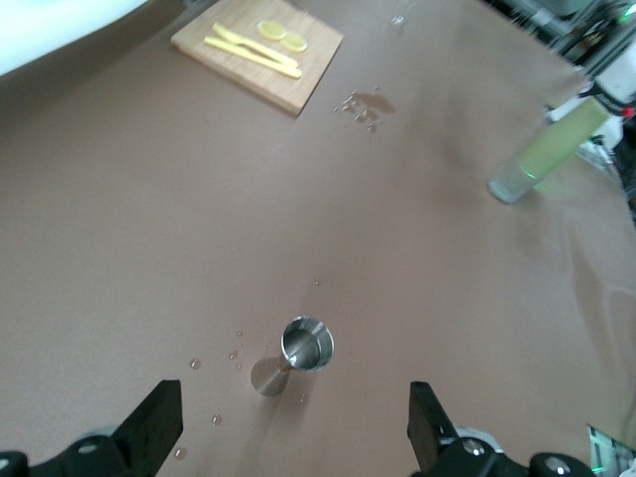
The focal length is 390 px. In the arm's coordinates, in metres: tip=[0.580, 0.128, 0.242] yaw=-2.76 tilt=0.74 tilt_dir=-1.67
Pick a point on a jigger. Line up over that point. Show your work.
Jigger: pixel (305, 340)
Spot straight below the gripper: (210, 438)
Offset right in the image ≈ 0.065 m
Offset up in the image ≈ 0.078 m
Image right, in the arm's axes = (cos(yaw), sin(yaw)) = (cos(-2.76), sin(-2.76)) = (-0.928, -0.372)
Image up, in the arm's axes = (-sin(yaw), cos(yaw)) = (0.372, -0.928)
Move = offset right * image right + offset up * image up = 0.065 * (-0.928, -0.372) + 0.078 * (0.372, -0.928) = (-0.031, -0.097) m
Goal = tip + move = (0.580, 0.128) + (-0.031, -0.097) = (0.549, 0.031) m
Distance to move = sqrt((-0.031)^2 + (-0.097)^2) = 0.102 m
Lined up before the move (within 0.02 m)? 0.102 >= 0.02, so no
